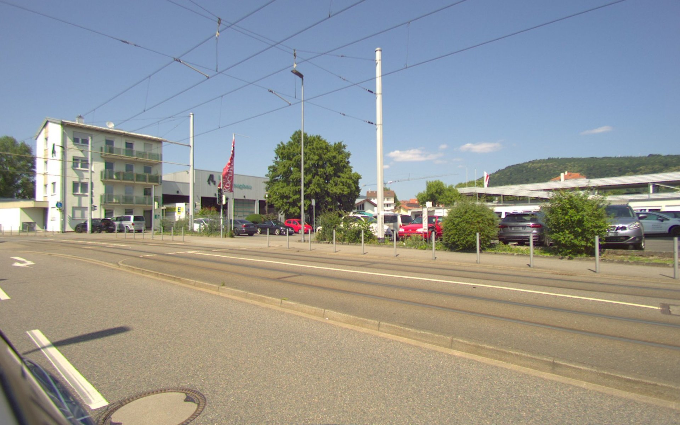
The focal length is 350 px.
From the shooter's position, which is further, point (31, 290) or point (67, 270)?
point (67, 270)

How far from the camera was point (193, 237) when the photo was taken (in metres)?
27.3

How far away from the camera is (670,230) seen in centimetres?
1871

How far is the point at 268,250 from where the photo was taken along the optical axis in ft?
55.2

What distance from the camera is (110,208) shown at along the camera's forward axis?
42.4 m

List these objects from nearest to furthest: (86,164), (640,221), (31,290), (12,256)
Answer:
(31,290) < (640,221) < (12,256) < (86,164)

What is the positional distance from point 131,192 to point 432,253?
4703 cm

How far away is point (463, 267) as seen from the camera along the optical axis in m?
9.99

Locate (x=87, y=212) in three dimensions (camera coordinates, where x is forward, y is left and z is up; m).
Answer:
(40.56, 28.38, -0.17)

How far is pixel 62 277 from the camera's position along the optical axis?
925cm

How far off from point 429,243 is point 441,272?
6794 mm

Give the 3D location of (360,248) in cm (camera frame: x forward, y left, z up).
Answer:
(1595, -118, -164)

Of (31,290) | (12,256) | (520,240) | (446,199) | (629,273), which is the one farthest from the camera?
(446,199)

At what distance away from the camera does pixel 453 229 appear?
13.6 m

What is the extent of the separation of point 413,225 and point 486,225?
195 inches

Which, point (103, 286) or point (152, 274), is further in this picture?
point (152, 274)

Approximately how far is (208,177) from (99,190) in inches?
572

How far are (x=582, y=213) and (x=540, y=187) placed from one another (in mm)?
66684

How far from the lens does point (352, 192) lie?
4219cm

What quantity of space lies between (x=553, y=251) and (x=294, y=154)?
3498cm

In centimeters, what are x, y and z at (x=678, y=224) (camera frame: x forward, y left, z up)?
(1853, -1805, -66)

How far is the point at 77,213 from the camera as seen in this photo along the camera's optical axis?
39.9m
